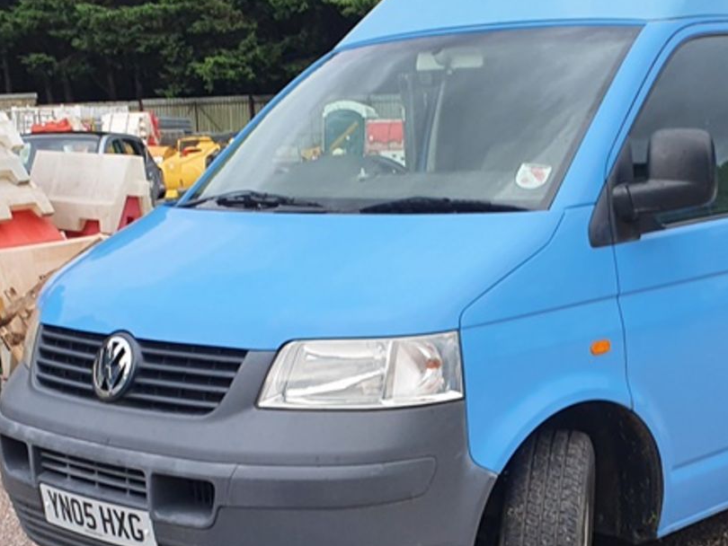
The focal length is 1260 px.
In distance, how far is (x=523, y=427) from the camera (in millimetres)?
3456

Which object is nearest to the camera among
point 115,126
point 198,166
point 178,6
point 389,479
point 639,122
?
point 389,479

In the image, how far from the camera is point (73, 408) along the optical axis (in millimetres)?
3758

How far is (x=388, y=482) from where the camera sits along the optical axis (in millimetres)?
3273

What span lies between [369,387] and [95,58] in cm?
3166

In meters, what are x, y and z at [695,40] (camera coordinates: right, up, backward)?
(1.10, 0.78, -4.16)

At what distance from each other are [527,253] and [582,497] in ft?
2.40

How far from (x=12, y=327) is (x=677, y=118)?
16.5ft

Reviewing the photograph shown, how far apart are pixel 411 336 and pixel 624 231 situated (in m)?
0.85

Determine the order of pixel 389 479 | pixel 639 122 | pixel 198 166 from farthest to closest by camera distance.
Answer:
pixel 198 166, pixel 639 122, pixel 389 479

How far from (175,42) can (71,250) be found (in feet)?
87.8

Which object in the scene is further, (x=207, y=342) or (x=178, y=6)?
(x=178, y=6)

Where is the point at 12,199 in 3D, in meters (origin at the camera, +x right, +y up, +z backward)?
(-2.22, 0.46, -8.47)

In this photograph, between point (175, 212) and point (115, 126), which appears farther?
point (115, 126)

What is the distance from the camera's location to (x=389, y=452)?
326cm

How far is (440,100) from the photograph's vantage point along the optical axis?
434 centimetres

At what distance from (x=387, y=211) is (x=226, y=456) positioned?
39.0 inches

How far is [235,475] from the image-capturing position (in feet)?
10.9

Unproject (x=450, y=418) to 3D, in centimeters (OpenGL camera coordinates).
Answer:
(23, -38, -331)

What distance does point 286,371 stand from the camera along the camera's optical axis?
132 inches

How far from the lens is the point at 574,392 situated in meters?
3.57

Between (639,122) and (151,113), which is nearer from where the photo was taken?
(639,122)

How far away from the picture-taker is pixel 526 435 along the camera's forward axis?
3.48 meters
